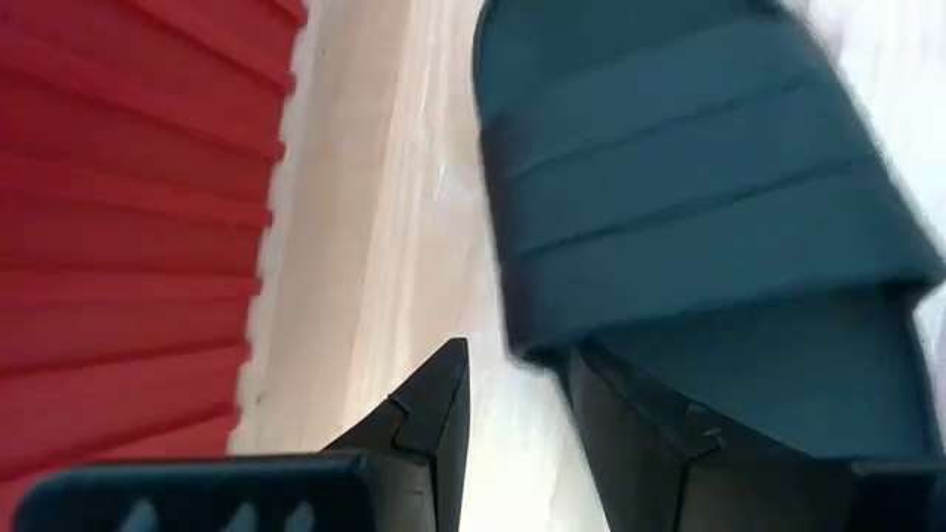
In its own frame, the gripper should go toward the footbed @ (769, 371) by 0.066 m right and 0.012 m down.
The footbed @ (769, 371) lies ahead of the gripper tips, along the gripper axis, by 0.011 m.
